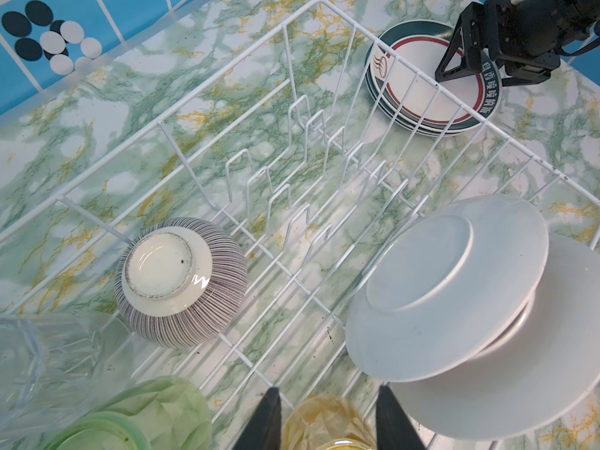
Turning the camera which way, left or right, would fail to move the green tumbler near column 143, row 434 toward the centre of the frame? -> right
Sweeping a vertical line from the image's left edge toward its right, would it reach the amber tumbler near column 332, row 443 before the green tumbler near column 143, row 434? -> no
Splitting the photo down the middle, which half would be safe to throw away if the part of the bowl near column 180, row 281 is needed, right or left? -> right
